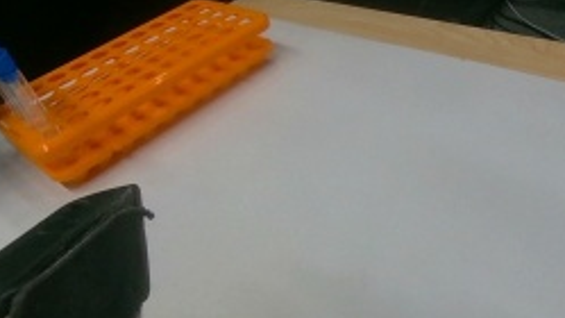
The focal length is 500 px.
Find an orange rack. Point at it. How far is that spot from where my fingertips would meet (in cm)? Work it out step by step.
Where the fingertips would meet: at (373, 205), depth ≈ 11.2 cm
Orange rack: at (132, 85), depth ≈ 41.6 cm
Ahead = object depth - fingertip depth = 41.6 - 11.2 = 30.4 cm
Right of the fingertips ≈ -18.0 cm
Down from the fingertips ≈ -8.4 cm
Total distance = sqrt(ahead^2 + right^2 + down^2) = sqrt(30.4^2 + (-18.0)^2 + (-8.4)^2) = 36.3 cm
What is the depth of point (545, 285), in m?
0.26
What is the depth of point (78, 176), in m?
0.39
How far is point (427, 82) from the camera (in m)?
0.43
